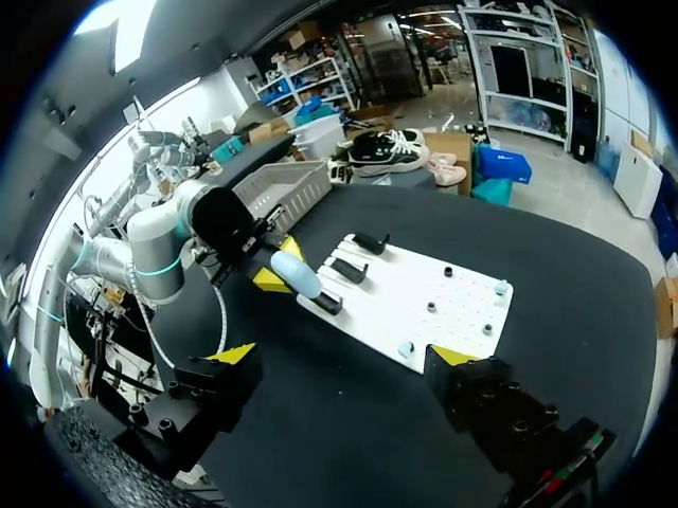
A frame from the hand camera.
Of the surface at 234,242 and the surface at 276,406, the surface at 234,242 is higher.
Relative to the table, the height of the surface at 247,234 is 15 centimeters.
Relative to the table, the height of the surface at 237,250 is 15 centimeters.
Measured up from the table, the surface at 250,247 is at 14 centimeters.
